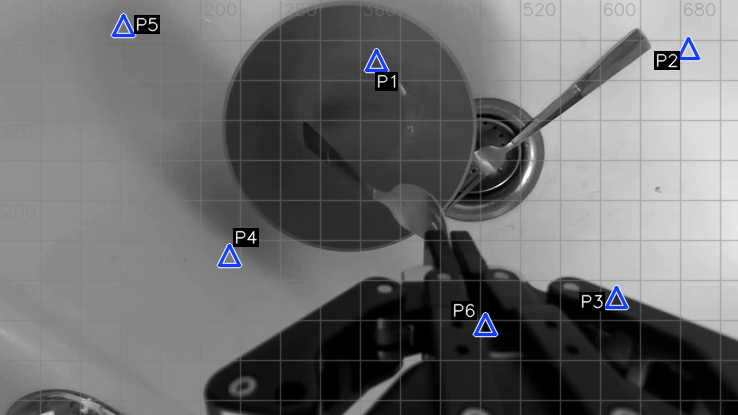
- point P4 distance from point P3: 27.4 centimetres.
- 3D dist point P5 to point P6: 29.9 centimetres.
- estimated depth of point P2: 32.2 centimetres.
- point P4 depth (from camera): 32.5 centimetres.
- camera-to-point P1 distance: 32.1 centimetres.
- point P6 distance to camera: 12.4 centimetres.
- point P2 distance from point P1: 23.8 centimetres.
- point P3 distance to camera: 11.6 centimetres.
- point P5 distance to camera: 28.3 centimetres.
